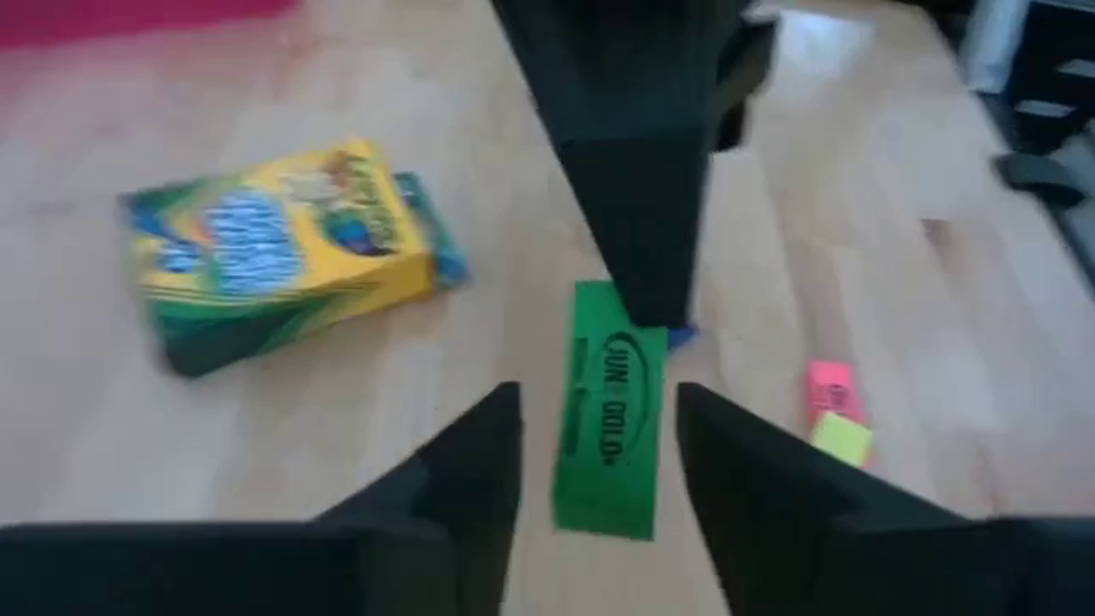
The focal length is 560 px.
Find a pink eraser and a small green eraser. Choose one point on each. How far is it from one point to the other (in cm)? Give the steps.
Pink eraser: at (830, 384), depth ≈ 23.9 cm
Small green eraser: at (606, 462), depth ≈ 9.8 cm
Difference in the image plane ≈ 11.1 cm
Depth difference = 23.9 − 9.8 = 14.1 cm
Total distance = √(difference in the image plane² + depth difference²) = √(11.1² + 14.1²) = 17.9 cm
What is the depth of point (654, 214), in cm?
10.0
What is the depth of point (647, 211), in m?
0.10
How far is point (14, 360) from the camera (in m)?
0.20
